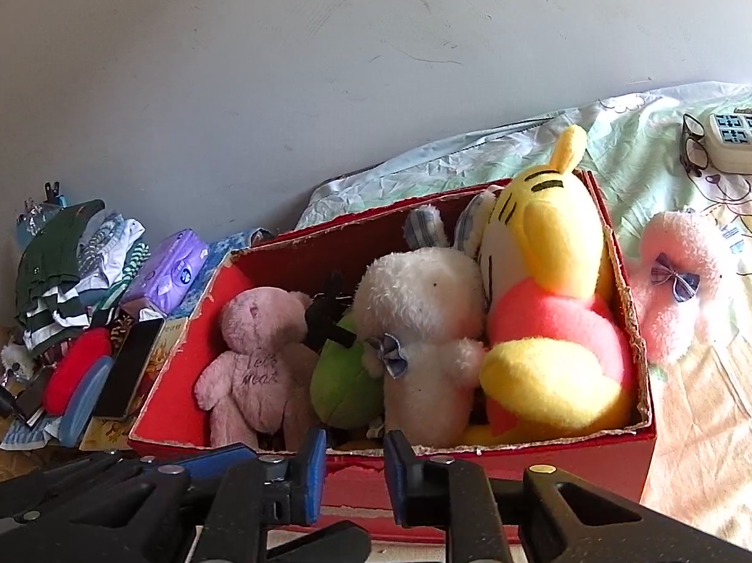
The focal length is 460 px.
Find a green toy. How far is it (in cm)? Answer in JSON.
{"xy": [342, 380], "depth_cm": 29.1}
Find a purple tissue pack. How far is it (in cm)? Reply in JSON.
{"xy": [172, 271], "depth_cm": 70.4}
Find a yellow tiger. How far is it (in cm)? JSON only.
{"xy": [546, 319], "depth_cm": 18.9}
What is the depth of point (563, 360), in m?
0.157
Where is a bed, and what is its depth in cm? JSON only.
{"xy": [737, 369], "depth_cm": 24.7}
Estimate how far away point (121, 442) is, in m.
0.524
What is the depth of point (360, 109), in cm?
66.3
